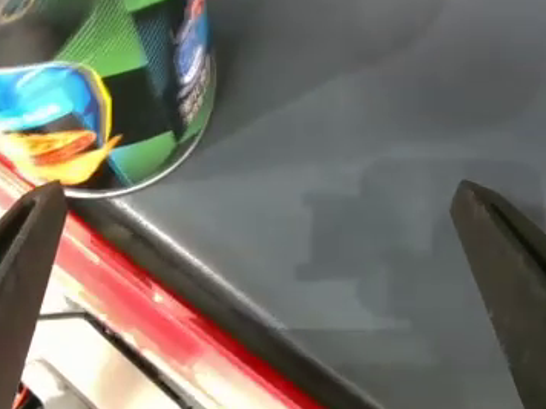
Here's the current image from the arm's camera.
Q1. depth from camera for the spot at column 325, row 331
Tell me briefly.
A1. About 140 mm.

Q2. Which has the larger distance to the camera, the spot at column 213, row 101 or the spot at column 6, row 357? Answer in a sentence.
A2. It's the spot at column 213, row 101.

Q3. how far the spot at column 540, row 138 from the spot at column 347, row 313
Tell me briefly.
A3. approx 77 mm

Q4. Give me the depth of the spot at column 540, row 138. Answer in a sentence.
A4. The depth is 155 mm.

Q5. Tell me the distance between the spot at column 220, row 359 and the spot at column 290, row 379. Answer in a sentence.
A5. It comes to 21 mm.

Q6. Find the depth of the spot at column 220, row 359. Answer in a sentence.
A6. The spot at column 220, row 359 sits about 142 mm away.

